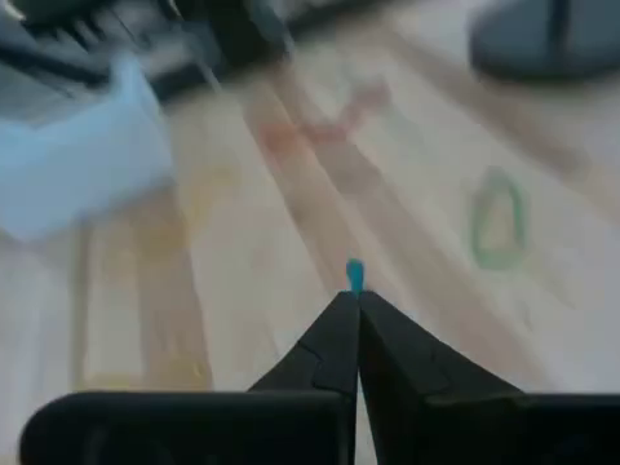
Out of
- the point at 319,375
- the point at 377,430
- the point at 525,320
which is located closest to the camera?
the point at 319,375

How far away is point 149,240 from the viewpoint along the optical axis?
370 millimetres

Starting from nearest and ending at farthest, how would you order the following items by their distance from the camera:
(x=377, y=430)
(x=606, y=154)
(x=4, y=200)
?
(x=377, y=430), (x=606, y=154), (x=4, y=200)

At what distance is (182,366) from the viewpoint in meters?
0.275

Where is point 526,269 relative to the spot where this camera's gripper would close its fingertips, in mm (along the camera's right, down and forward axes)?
(118, 3, 141)

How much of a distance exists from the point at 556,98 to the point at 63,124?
0.424m

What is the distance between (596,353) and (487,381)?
194 mm

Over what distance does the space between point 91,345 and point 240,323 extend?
0.390 feet

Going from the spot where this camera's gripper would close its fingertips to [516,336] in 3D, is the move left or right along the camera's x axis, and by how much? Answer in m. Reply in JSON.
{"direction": "right", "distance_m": 0.100}

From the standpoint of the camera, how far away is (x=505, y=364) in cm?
21.7

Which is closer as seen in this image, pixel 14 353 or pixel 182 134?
pixel 14 353

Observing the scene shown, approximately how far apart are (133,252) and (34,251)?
0.408 ft

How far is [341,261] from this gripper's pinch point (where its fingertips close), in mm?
185

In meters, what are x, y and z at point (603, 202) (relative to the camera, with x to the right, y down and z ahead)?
(0.189, -0.020, 0.264)

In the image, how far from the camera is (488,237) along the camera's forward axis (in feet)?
0.894

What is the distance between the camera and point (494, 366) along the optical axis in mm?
219

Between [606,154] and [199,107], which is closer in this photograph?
[606,154]

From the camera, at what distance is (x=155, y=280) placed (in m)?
0.334

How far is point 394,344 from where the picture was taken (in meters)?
0.075

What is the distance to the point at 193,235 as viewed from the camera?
0.359 m

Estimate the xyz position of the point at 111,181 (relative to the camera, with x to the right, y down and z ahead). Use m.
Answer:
(-0.190, -0.049, 0.404)

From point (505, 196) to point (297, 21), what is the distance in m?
0.397

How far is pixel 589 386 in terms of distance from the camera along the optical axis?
0.655 ft

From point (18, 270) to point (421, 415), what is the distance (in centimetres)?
44.6

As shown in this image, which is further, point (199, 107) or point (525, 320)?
point (199, 107)

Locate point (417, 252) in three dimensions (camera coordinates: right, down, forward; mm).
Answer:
(73, 13, 280)

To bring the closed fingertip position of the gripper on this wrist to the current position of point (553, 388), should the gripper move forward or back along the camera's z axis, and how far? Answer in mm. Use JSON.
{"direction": "forward", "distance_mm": 95}
